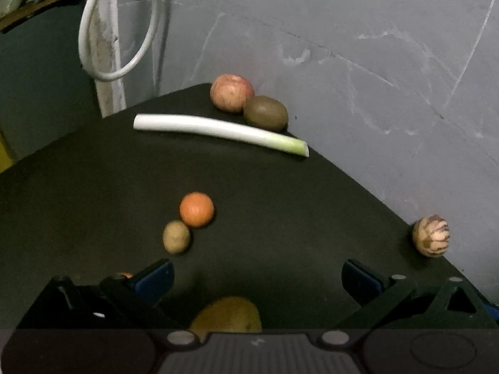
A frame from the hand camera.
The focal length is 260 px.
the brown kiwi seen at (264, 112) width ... 2.5 inches.
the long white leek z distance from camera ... 13.3 inches.
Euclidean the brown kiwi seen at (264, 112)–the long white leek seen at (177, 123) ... 4.8 inches.
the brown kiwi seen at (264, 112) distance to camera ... 14.0 inches.
